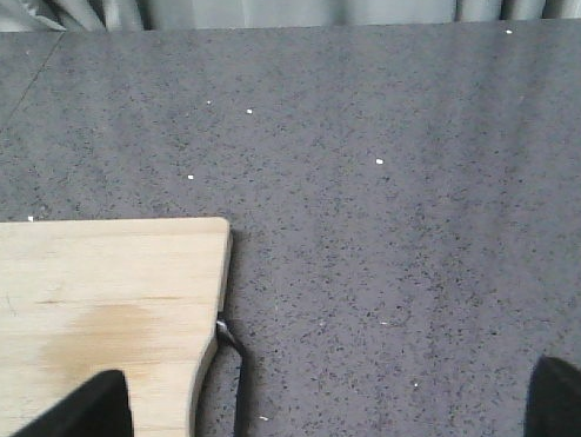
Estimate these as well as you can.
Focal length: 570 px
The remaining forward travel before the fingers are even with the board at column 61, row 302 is 22.2 centimeters.
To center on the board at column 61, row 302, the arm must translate left.
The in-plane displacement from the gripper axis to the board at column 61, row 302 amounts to 16.2 centimeters to the left and 8.4 centimeters down.
